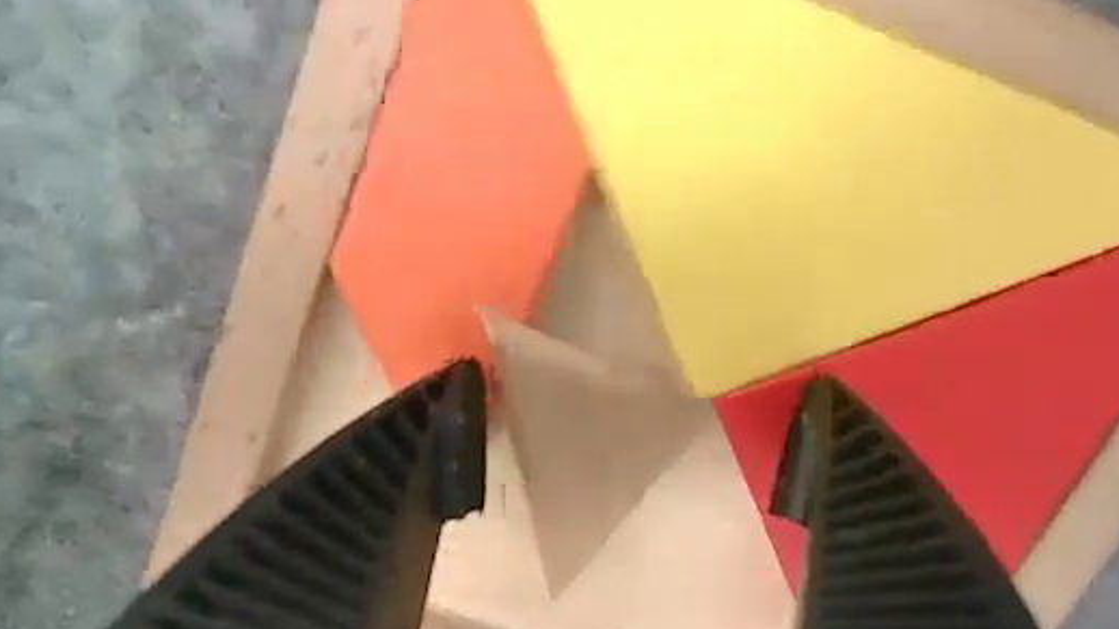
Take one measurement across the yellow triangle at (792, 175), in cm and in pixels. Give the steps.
True span ≈ 4.9 cm
Edges: (698, 392), (859, 24)
Apparent span = sqrt((859 - 698)^2 + (392 - 24)^2) = 402 px
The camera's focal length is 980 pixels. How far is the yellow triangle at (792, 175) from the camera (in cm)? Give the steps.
Distance from the camera = focal length * true span / apparent span = 980 * 4.9 / 402 = 11.9 cm
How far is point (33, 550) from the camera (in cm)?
14.4
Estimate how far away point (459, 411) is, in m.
0.113
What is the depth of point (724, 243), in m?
0.120
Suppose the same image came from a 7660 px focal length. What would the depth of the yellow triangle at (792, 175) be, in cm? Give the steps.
Distance from the camera = focal length * true span / apparent span = 7660 * 4.9 / 402 = 93.4 cm
